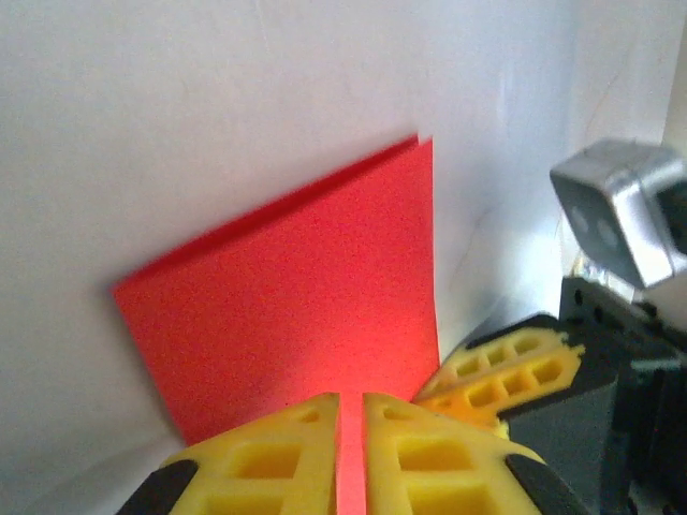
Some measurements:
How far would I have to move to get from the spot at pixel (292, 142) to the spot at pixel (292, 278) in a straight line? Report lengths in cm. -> Around 3.4cm
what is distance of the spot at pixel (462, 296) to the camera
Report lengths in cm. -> Around 17.9cm
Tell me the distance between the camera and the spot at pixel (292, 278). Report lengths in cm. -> Around 10.8cm
